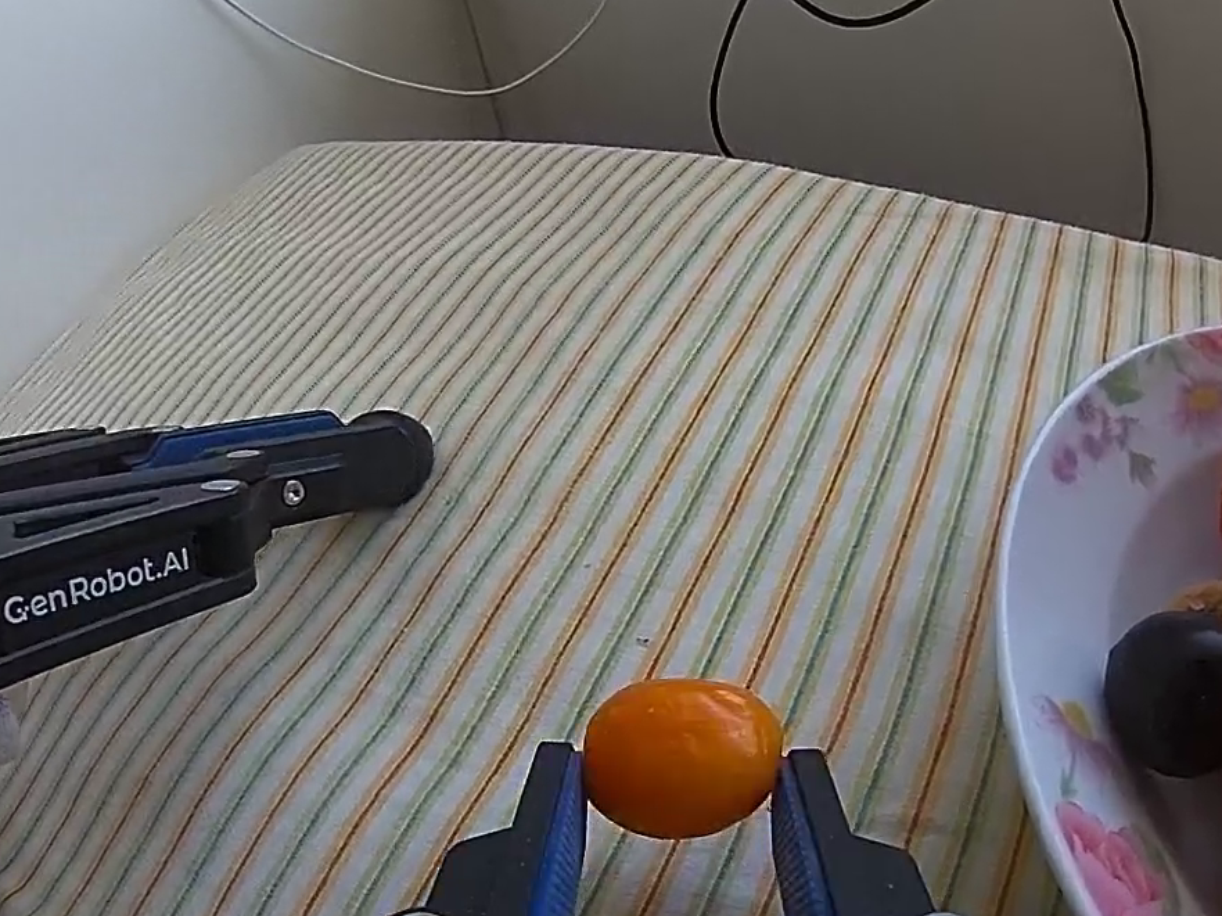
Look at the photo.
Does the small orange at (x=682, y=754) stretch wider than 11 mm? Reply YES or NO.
YES
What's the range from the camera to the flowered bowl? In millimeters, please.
145 mm
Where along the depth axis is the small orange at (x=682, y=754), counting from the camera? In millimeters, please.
111 mm
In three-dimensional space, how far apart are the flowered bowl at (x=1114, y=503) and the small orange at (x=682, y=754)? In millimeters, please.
96 mm
